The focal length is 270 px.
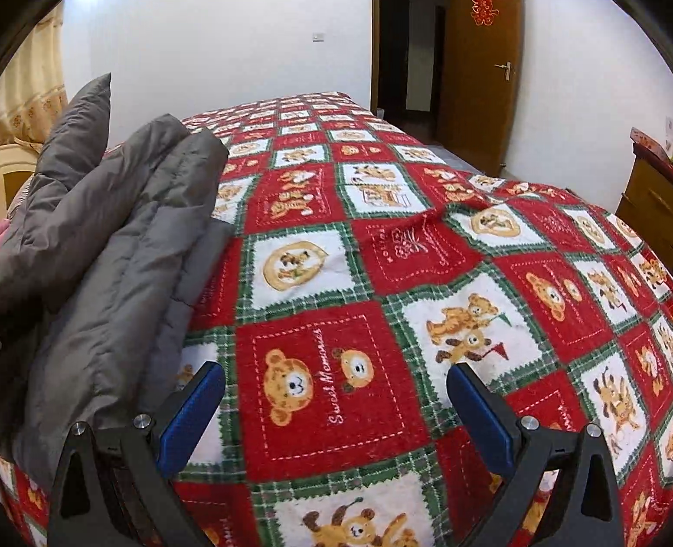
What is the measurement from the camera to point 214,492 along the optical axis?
8.6 cm

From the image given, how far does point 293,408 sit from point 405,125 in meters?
3.816

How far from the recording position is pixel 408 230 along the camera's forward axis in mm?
218

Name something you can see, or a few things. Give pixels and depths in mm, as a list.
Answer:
- bed [333,370]: 137 mm

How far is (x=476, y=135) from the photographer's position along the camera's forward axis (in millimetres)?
1853

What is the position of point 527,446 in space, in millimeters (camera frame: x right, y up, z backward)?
(54, -47, -48)

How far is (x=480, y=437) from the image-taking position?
69 millimetres

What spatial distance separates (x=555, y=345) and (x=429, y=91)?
4.318 meters

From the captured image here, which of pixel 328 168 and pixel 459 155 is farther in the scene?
pixel 459 155

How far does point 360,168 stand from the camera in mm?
329

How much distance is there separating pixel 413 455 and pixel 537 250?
0.615 feet

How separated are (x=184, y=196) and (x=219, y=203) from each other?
0.143 m

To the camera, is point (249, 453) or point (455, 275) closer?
point (249, 453)

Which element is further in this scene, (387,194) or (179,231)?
(387,194)

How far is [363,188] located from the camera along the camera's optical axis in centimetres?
28.5

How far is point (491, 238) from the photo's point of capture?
19.5 centimetres

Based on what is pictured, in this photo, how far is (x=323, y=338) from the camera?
152mm

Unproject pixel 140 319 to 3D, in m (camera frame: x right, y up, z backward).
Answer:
(-0.096, -0.021, -0.103)
